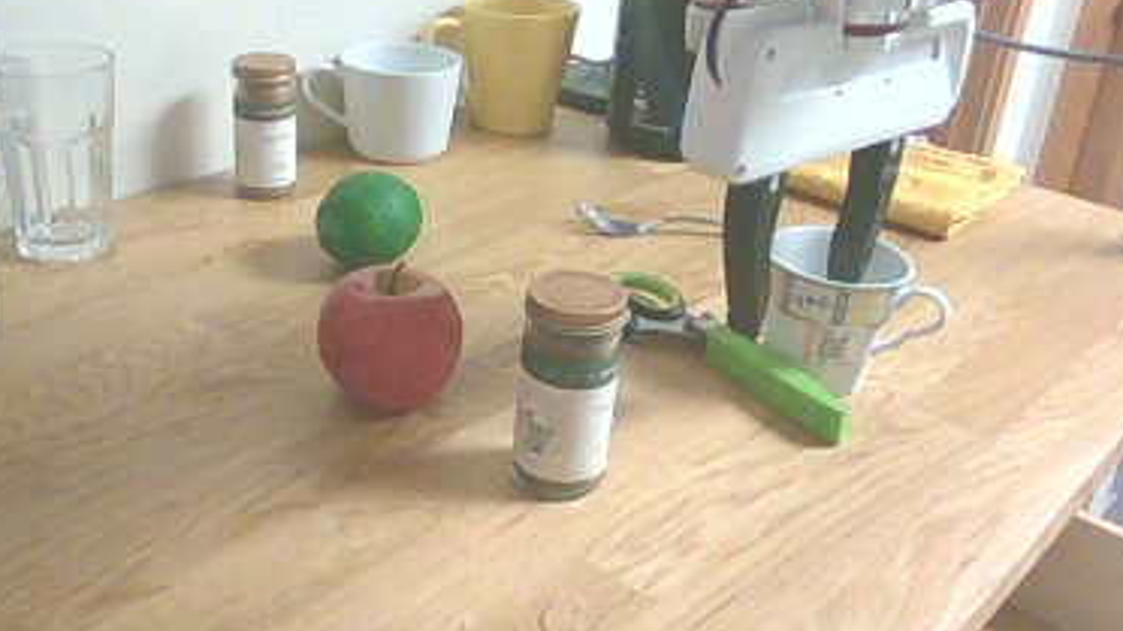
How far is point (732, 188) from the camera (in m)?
0.61
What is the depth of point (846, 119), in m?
0.60
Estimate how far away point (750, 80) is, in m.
0.55
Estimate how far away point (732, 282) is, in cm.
63.9
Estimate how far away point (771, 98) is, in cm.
56.1
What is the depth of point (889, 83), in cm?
61.7
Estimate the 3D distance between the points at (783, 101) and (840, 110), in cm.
5.0
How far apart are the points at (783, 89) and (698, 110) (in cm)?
4.1
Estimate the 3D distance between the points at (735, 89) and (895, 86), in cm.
12.7
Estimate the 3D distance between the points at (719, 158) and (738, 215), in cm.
6.3
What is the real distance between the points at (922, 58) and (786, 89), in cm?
11.4
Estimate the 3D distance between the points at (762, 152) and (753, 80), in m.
0.04
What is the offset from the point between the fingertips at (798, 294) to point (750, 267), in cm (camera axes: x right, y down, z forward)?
-4.0, -1.6, -4.3
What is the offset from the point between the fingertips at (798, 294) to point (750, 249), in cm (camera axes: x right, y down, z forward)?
-4.1, -2.6, -4.9
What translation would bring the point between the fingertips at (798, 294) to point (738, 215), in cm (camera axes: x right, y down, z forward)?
-4.8, -4.3, -5.1
